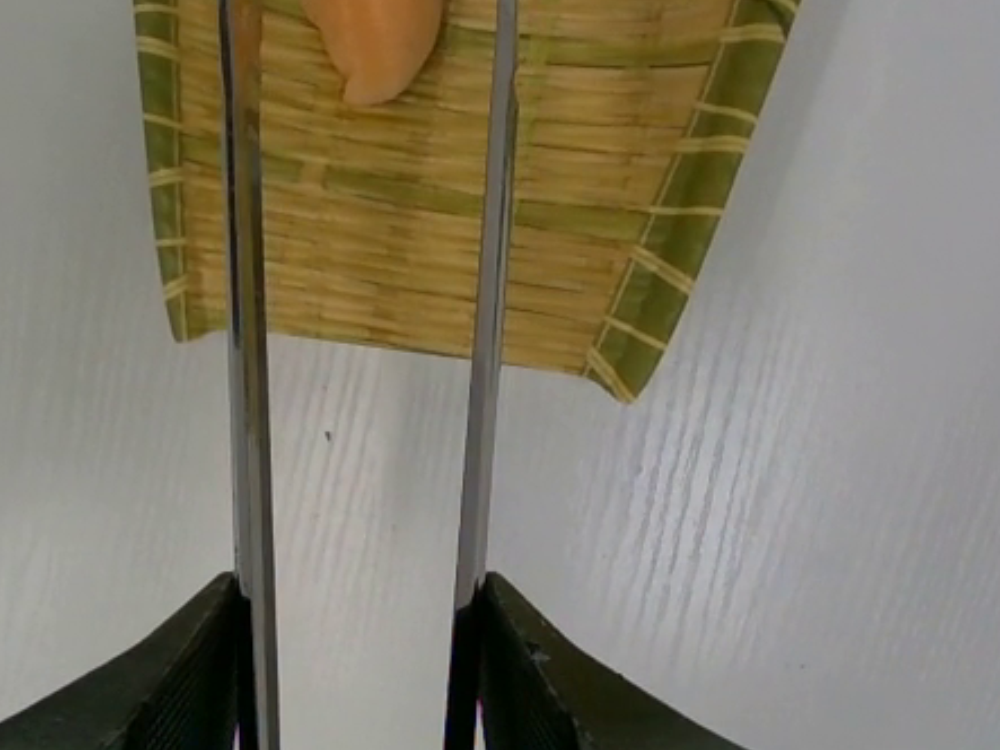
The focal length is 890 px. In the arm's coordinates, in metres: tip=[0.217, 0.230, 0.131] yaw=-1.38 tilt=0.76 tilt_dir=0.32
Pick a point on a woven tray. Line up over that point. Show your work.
Woven tray: at (658, 16)
Spot straight below the gripper: (409, 482)
Offset right in the picture ≈ 0.063 m
Offset up in the picture ≈ 0.124 m
Picture right, in the arm's axes = (cos(yaw), sin(yaw)) = (cos(-1.38), sin(-1.38)) = (0.190, -0.982)
Picture up, in the arm's axes = (-sin(yaw), cos(yaw)) = (0.982, 0.190)
Move = offset right × picture right + offset up × picture up = 0.063 × (0.190, -0.982) + 0.124 × (0.982, 0.190) = (0.134, -0.038) m
New position = tip + move = (0.217, 0.230) + (0.134, -0.038) = (0.351, 0.192) m
Distance to move = √(0.134² + (-0.038)²) = 0.139 m
Lined up to begin with (within 0.02 m)? 0.139 ≥ 0.02, so no
